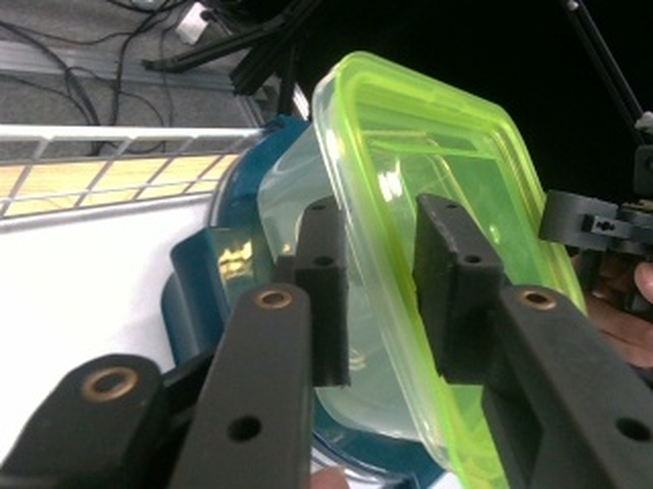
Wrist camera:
Question: How far is the point at (194,102) from me, looking through this camera? Measure in centimetres. Tell me briefly.
Answer: 153.8 centimetres, roughly.

Question: What is the distance between the camera and the point at (515,174)? Measure in centimetres. Tell me briefly.
Answer: 21.8 centimetres or so.

Question: Guess how far the point at (490,302) is from the lens. Measure in centimetres. Tell me briefly.
Answer: It's about 8.1 centimetres away.

